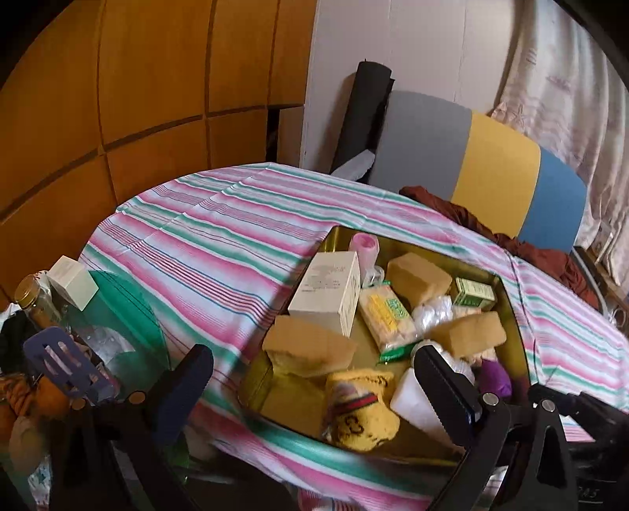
The distance from the camera to the spot at pixel <323, 476> is 14.8 cm.
Straight-line distance, the spot at pixel <270, 302> to the spot at pixel <394, 245>: 18.8 cm.
Between the spot at pixel <207, 156> and the spot at pixel <394, 245>, the one more in the foreground is the spot at pixel <394, 245>.
Comparing the spot at pixel <185, 256> with the spot at pixel <270, 302>, the object at greater depth is the spot at pixel <185, 256>.
Between the spot at pixel <316, 232> and the spot at pixel <222, 368>, the one more in the foreground is the spot at pixel <222, 368>.
